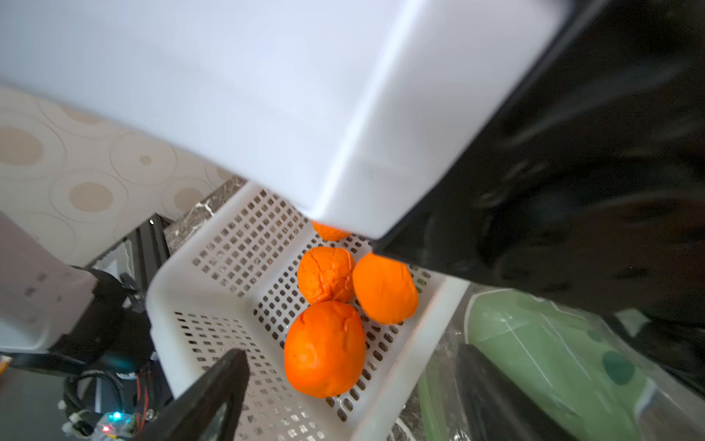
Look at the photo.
Moving sideways, through which edge could the basket at x=183, y=275 leave the frame only after the longer trip: right or left? right
If air were blown at the basket at x=183, y=275 from the photo's middle outward, which way would the basket at x=183, y=275 be pushed, right or left? left
